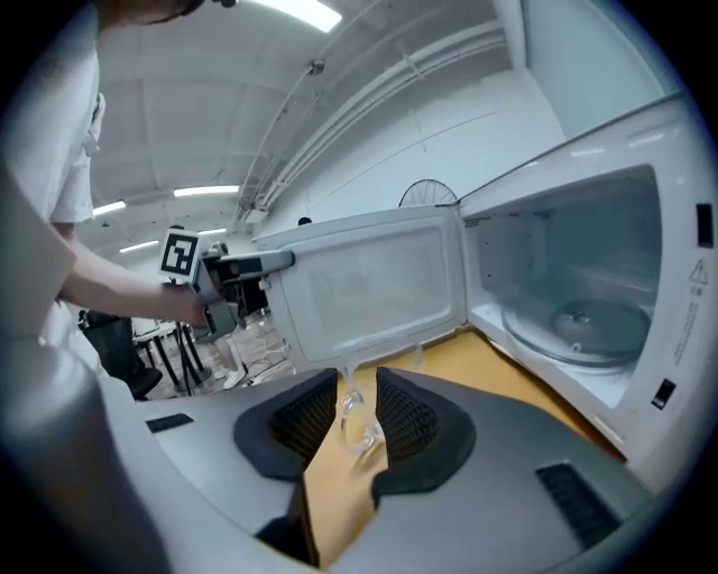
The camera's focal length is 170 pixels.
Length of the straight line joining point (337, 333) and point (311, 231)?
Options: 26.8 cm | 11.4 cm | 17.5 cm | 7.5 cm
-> 17.5 cm
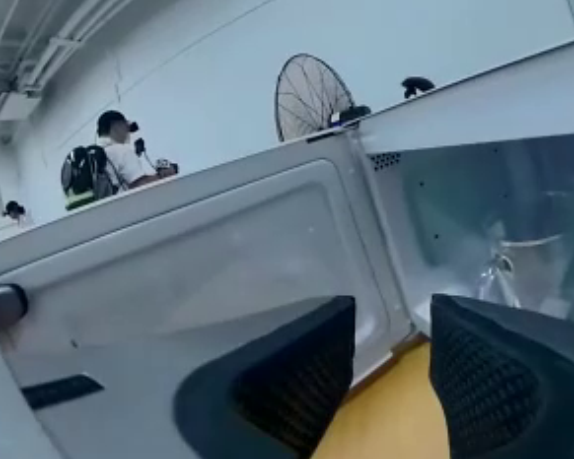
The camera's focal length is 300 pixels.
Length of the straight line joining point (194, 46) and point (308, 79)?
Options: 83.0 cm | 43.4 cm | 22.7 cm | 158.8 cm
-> 158.8 cm
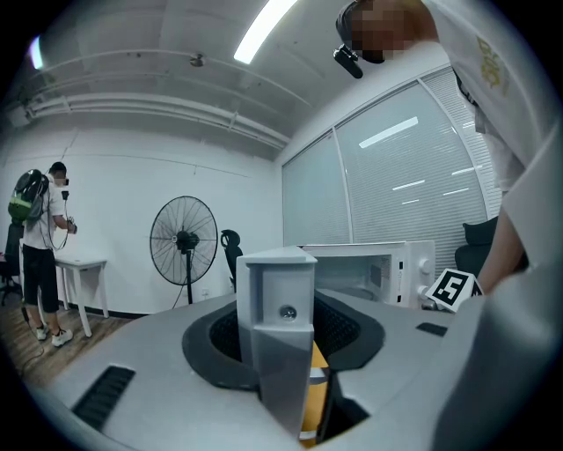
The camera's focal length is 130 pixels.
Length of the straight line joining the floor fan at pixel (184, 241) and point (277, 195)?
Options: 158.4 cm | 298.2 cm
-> 158.4 cm
